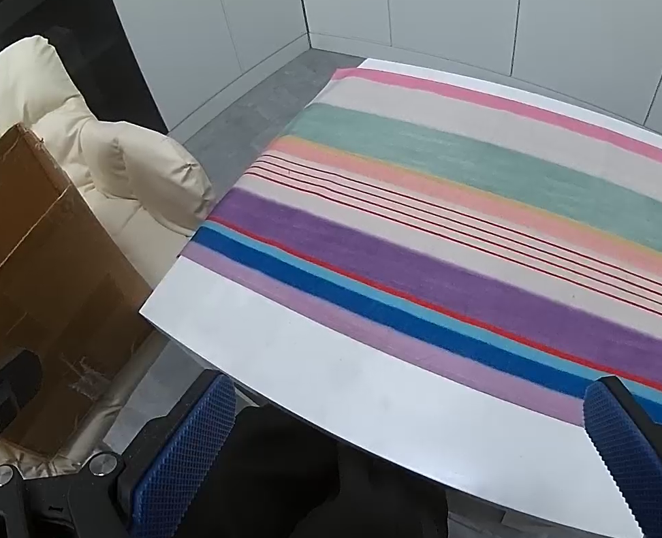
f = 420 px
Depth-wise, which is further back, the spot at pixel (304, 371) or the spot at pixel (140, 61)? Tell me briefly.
Looks like the spot at pixel (140, 61).
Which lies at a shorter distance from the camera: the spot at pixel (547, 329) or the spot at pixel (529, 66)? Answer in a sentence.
Pretty sure it's the spot at pixel (547, 329).
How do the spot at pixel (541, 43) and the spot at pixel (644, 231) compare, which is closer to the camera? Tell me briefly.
Looks like the spot at pixel (644, 231).
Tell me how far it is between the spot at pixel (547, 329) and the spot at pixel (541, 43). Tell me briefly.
Looks like 1.086 metres.
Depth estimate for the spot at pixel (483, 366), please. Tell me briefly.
0.341 metres or so.
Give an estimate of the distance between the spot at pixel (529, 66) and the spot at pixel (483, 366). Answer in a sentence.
The distance is about 1.168 metres.
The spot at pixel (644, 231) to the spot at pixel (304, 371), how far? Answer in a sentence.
I'd say 0.399 metres.
